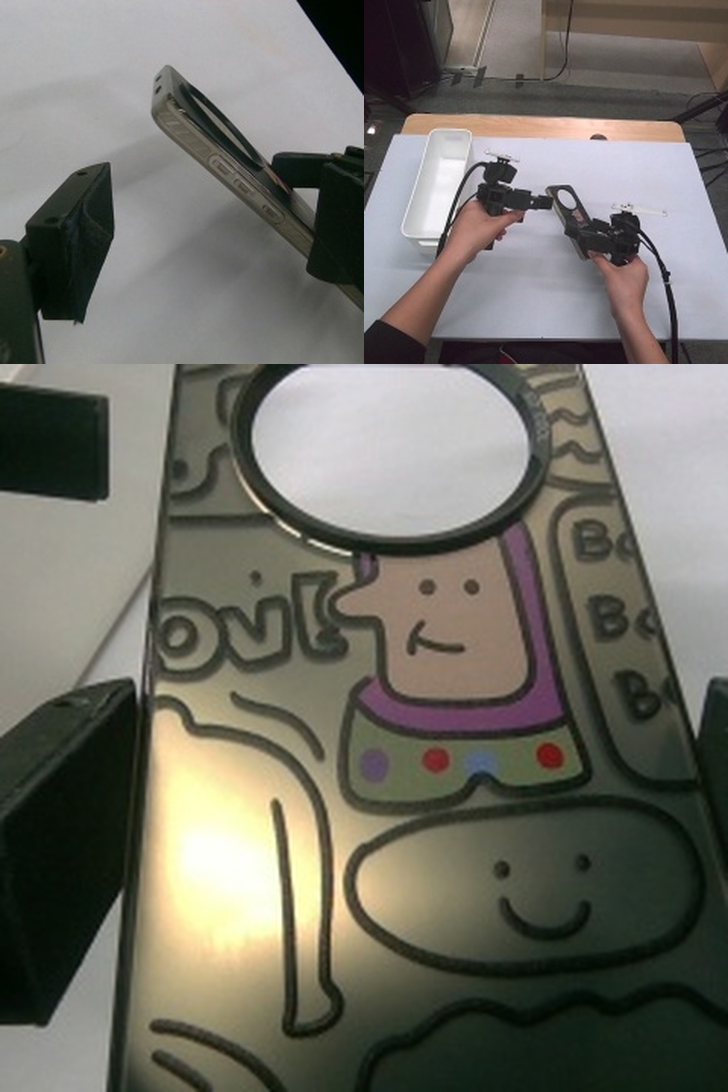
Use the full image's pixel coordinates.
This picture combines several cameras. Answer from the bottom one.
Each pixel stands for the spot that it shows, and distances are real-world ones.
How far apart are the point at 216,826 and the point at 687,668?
0.12m

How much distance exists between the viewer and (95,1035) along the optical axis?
0.20 metres

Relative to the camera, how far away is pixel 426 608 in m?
0.09

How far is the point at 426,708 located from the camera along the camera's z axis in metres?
0.08

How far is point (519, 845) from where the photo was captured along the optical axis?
76 mm

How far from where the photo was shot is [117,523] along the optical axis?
30.3 cm

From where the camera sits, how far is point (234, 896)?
7.7cm

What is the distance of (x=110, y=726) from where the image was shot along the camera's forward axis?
0.265 ft

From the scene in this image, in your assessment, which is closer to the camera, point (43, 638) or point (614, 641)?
point (614, 641)

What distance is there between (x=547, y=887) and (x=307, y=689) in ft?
0.12

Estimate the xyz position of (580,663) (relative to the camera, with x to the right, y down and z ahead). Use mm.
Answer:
(29, -9, 86)

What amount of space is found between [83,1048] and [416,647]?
17.9 cm

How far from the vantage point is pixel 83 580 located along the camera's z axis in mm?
295

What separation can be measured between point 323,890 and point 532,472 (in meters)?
0.07

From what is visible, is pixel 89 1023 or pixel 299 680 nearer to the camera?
pixel 299 680

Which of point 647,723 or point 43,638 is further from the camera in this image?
point 43,638

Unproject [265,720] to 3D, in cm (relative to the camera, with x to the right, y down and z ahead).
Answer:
(-1.2, -0.1, 8.3)
